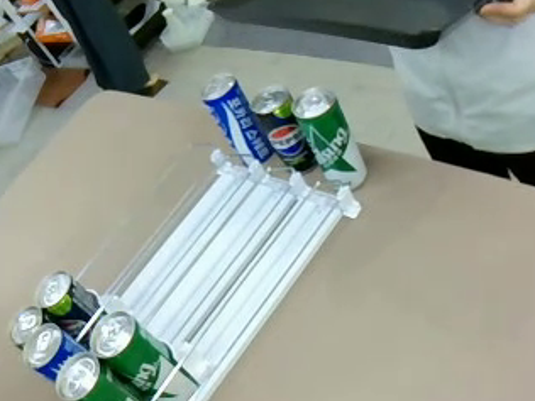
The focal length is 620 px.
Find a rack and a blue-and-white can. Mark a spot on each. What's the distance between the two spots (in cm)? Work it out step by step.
Rack: at (207, 259), depth ≈ 77.7 cm
Blue-and-white can: at (222, 95), depth ≈ 76.9 cm
Difference across the image ≈ 21.0 cm
Depth difference = 77.7 - 76.9 = 0.8 cm
Distance = √(difference across the image² + depth difference²) = √(21.0² + 0.8²) = 21.0 cm
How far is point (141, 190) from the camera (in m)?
0.938
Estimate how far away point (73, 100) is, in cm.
324.5
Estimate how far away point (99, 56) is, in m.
2.605
